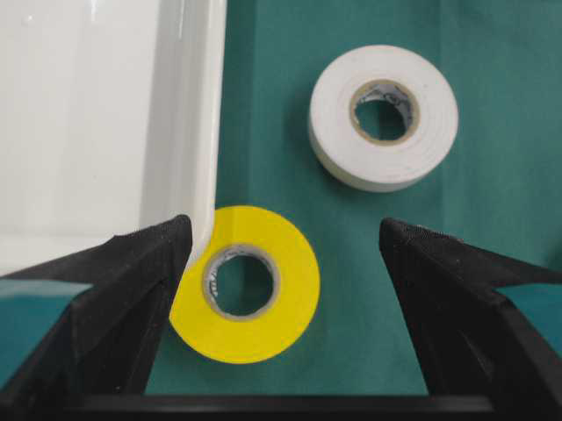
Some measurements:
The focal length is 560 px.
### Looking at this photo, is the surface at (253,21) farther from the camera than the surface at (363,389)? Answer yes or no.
yes

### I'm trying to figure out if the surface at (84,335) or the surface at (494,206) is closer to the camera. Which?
the surface at (84,335)

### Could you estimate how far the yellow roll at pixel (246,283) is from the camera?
around 28.0 centimetres

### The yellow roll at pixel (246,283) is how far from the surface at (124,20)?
around 16.1 centimetres

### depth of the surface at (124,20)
around 30.9 centimetres

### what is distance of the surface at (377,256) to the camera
around 28.6 centimetres

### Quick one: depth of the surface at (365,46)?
around 29.4 centimetres

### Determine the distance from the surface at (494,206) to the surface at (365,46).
around 10.9 centimetres

